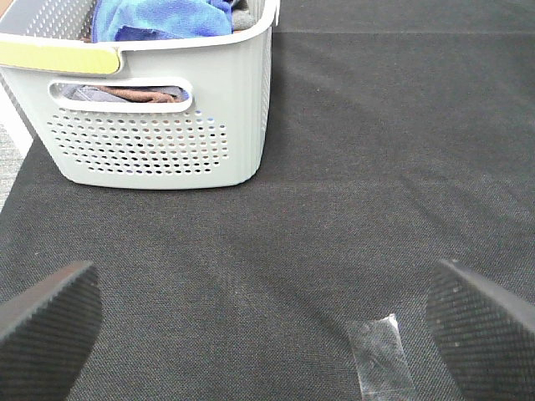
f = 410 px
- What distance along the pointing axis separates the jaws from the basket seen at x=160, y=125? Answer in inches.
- The remaining forward travel before the fingers are even with the basket seen at x=160, y=125 is 10.8 in.
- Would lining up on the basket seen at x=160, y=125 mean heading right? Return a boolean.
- False
